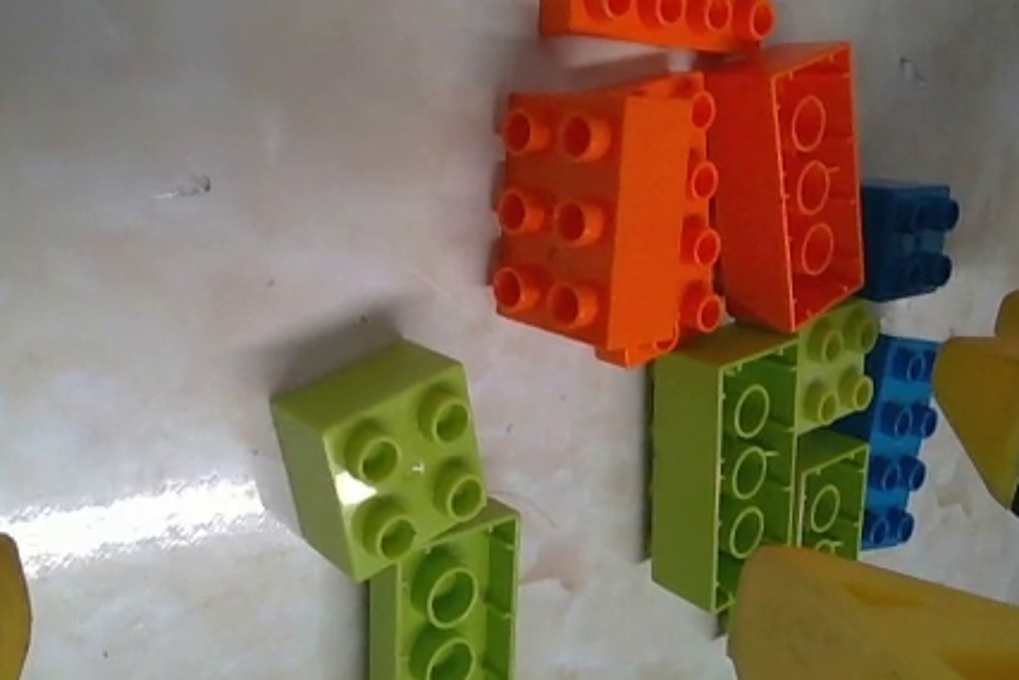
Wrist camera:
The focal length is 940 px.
With image rows numbered from the top starting at zero, is the row number of the square lime green brick @ 721,392 smaller than that of the orange brick @ 612,242?
Answer: no
After rotating the image a quarter turn to the right, would the square lime green brick @ 721,392 sit above or below the square green lego @ 378,437?
Answer: below
In a left-right mirrored copy of the photo, which side of the square green lego @ 378,437 is the square lime green brick @ 721,392 on, right or left?
Answer: left
